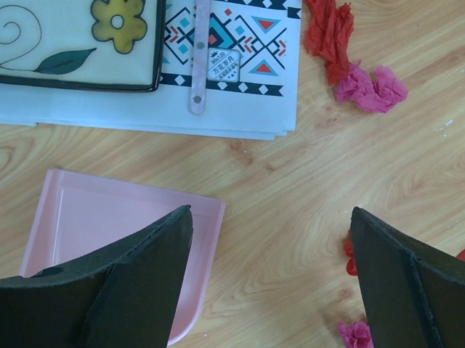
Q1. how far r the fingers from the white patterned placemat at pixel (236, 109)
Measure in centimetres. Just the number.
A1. 15

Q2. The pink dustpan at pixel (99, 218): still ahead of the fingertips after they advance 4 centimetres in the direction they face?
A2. yes

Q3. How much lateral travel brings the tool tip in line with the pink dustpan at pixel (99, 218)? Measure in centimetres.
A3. 15 to the left

